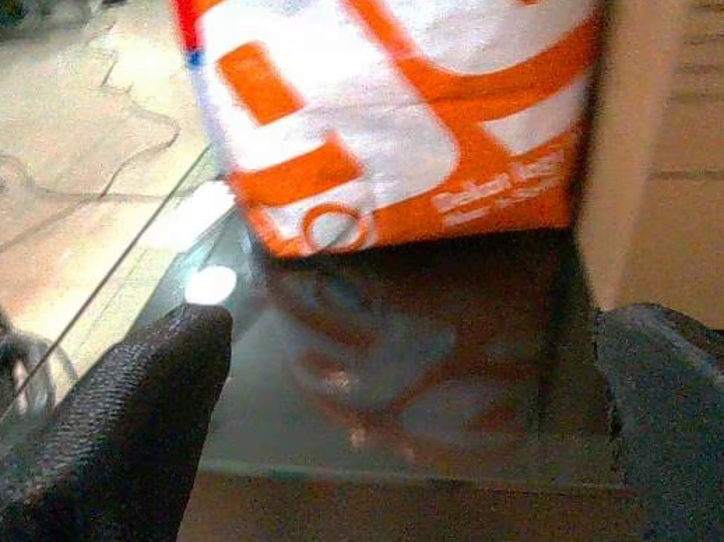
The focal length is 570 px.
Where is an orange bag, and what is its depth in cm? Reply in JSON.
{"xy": [400, 80], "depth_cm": 37.9}
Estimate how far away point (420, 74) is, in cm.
37.5
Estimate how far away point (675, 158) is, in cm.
30.2
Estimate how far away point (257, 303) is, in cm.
46.4
